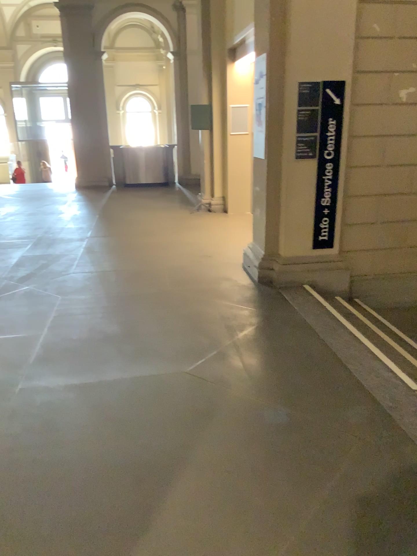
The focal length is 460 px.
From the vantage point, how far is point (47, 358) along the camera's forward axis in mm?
3154

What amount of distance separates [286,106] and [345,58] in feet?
2.10

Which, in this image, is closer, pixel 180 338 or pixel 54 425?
pixel 54 425

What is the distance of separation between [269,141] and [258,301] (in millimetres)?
1536

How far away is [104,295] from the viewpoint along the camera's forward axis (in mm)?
4289

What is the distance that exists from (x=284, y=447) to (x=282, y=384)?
56cm

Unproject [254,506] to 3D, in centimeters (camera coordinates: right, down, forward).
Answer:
(19, 97, 191)

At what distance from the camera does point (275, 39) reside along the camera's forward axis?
13.0ft

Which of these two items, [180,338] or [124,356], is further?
[180,338]

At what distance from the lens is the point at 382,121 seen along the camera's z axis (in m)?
4.34

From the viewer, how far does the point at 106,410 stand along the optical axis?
2.56m

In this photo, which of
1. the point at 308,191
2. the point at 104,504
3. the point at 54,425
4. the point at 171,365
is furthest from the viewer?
the point at 308,191

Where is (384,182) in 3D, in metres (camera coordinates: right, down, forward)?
(1.73, -0.88, 4.53)

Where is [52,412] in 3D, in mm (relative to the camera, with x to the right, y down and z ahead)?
(-860, 779, 2557)

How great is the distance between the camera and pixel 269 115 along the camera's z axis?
4285mm

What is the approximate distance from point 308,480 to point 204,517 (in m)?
0.50

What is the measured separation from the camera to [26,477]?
2088mm

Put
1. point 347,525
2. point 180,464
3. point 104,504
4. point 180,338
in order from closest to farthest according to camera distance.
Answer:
point 347,525 < point 104,504 < point 180,464 < point 180,338

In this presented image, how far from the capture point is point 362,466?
6.93 feet

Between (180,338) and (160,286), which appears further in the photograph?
(160,286)

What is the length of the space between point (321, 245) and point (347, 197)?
0.54 meters

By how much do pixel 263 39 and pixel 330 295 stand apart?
2459mm

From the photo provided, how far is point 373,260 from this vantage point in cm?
477
